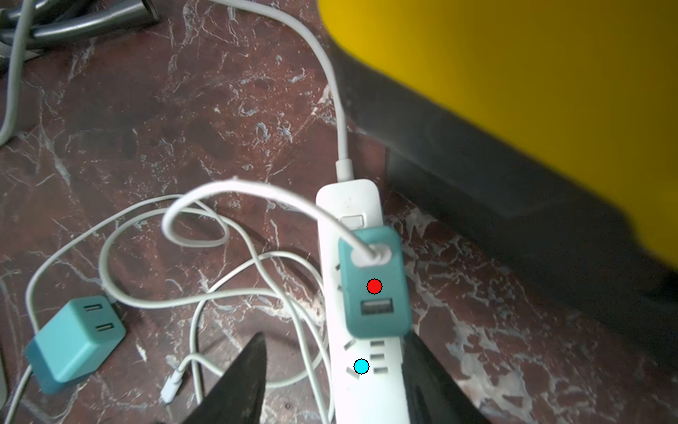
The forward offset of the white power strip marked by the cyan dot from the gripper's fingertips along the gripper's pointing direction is 2 centimetres.
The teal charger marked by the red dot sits 3 centimetres from the gripper's fingertips.
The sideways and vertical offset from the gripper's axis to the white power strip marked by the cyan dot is 2 centimetres right and 4 centimetres down.
